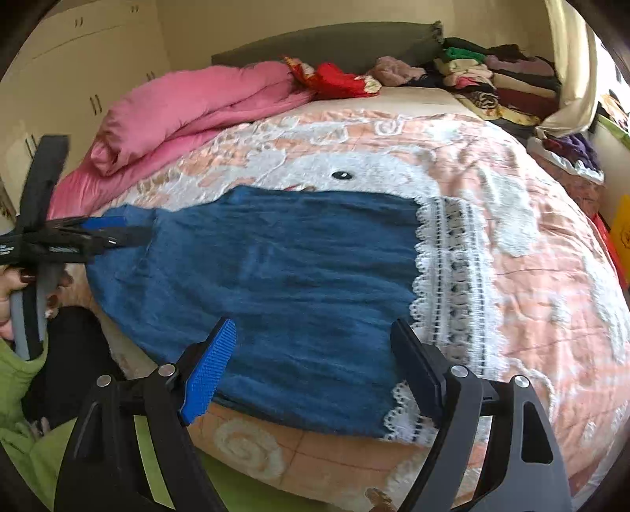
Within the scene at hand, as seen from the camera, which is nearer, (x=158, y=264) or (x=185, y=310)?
(x=185, y=310)

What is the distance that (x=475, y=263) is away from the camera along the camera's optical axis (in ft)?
0.503

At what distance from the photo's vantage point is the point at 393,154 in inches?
14.13

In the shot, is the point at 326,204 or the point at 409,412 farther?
the point at 326,204

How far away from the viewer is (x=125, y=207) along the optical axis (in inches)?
11.82

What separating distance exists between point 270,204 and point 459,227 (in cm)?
19.6

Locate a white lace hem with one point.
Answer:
[445,276]

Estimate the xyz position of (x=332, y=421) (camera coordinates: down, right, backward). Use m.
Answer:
(0.095, 0.012, -0.119)

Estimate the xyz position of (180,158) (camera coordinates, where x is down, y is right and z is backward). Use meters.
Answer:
(-0.326, -0.428, -0.653)

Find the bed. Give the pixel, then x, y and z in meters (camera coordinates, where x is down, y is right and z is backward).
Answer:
(512, 276), at (0.015, 0.176, -0.159)

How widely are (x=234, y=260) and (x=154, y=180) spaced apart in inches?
17.15

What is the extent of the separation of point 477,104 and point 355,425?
5.475 feet

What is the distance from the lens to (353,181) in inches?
12.06

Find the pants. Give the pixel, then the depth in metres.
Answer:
[276,284], 0.196 metres

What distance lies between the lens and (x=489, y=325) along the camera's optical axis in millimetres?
121

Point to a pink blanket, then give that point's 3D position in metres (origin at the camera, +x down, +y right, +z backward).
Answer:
(177, 106), at (-0.436, -0.386, -0.512)

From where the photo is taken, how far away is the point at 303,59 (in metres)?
1.536

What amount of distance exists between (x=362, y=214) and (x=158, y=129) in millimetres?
639

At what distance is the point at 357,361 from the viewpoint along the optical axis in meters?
0.141

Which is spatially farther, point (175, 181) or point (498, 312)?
point (175, 181)

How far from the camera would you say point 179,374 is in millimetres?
70
